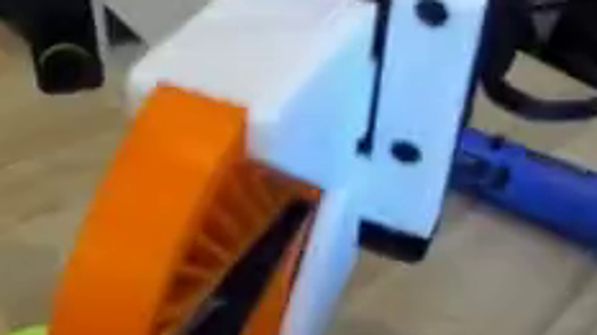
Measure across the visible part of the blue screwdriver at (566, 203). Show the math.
Real size ≈ 4.3 cm
Edges: (555, 230), (582, 170)
Apparent size = √((582 - 555)² + (230 - 170)²) = 66 px
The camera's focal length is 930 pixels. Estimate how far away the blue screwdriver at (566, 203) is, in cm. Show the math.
Depth = focal length · real size / apparent size = 930 · 4.3 / 66 = 60.6 cm
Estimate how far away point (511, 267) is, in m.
0.583
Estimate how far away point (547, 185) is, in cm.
60.9
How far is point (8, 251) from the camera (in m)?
0.453
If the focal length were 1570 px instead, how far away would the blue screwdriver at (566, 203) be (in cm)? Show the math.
Depth = focal length · real size / apparent size = 1570 · 4.3 / 66 = 102.3 cm
